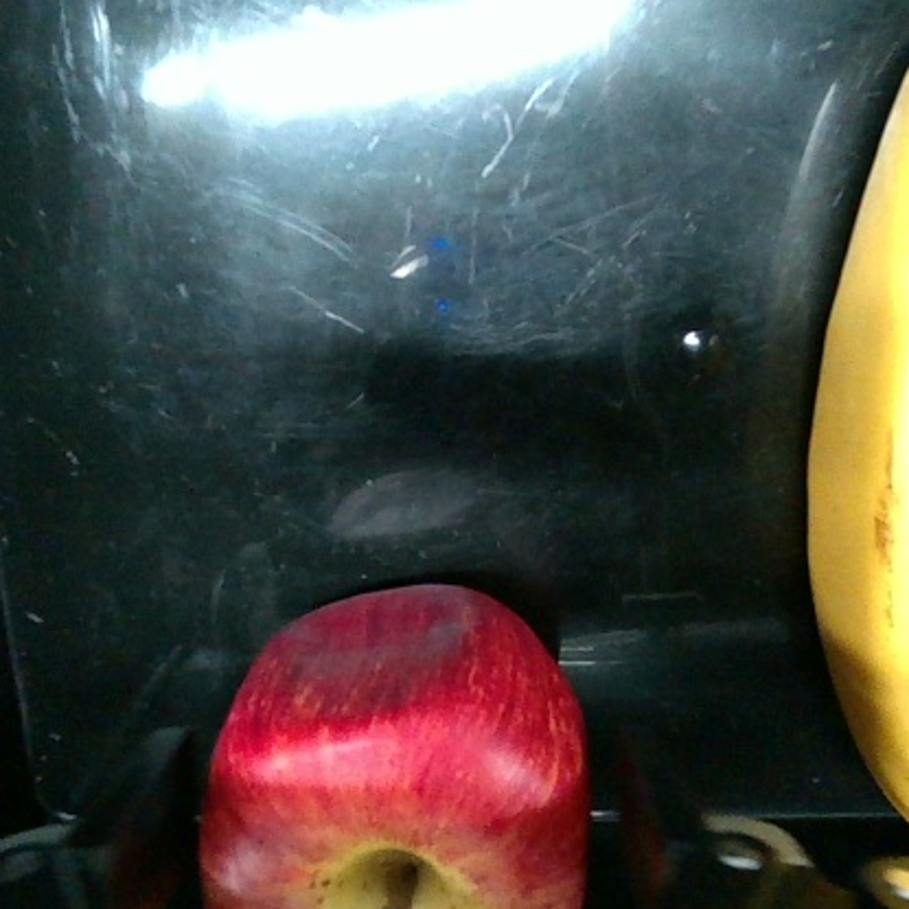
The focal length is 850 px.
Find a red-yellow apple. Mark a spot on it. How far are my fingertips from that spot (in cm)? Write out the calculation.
Where the fingertips would meet: pixel (409, 757), depth: about 16.4 cm
Red-yellow apple: pixel (395, 804), depth: about 12.5 cm
Ahead = object depth - fingertip depth = 12.5 - 16.4 = -3.9 cm
Right of the fingertips: about 0.0 cm
Down from the fingertips: about -0.8 cm
Total distance = sqrt(ahead^2 + right^2 + down^2) = sqrt((-3.9)^2 + 0.0^2 + (-0.8)^2) = 4.0 cm
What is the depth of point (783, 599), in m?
0.184
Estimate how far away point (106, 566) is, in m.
0.184
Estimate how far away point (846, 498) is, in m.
0.153
